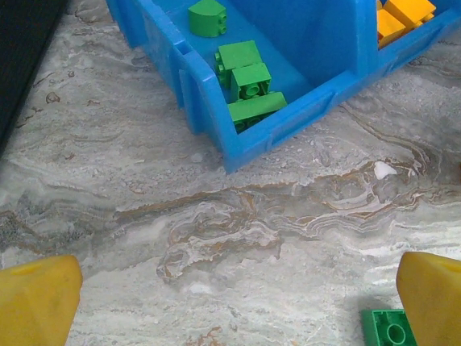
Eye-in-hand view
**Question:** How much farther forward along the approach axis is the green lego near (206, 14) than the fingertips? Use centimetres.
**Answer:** 30.4

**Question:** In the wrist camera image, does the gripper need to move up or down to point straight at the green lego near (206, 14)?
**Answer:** up

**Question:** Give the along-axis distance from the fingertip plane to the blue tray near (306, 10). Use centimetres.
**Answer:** 25.9

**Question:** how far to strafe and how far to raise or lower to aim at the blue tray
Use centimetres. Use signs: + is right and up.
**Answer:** (6.6, 6.5)

